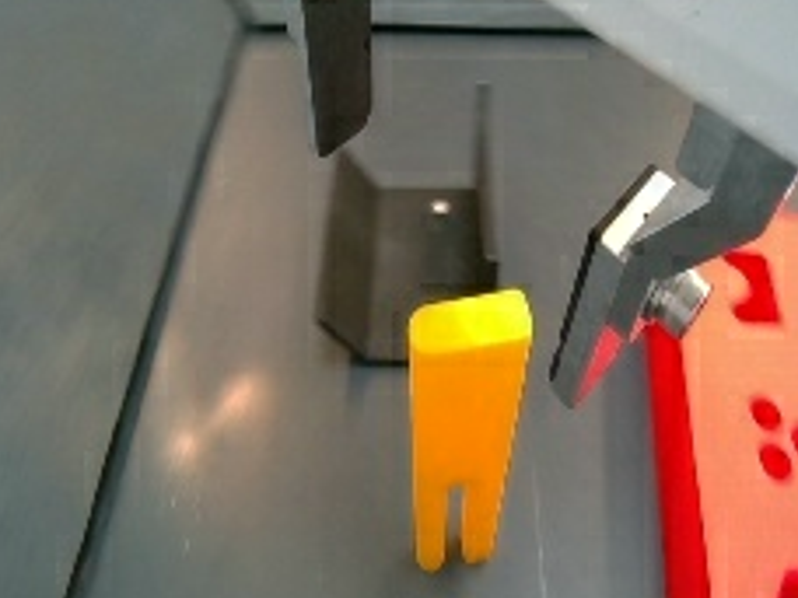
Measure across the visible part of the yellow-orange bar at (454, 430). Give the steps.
Actual size ≈ 3.8 cm
Endpoints: (414, 430), (512, 430)
Size in the image = 512 − 414 = 98 px
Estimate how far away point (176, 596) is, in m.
0.290
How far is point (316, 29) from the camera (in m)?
0.144
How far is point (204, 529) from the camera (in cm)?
30.6
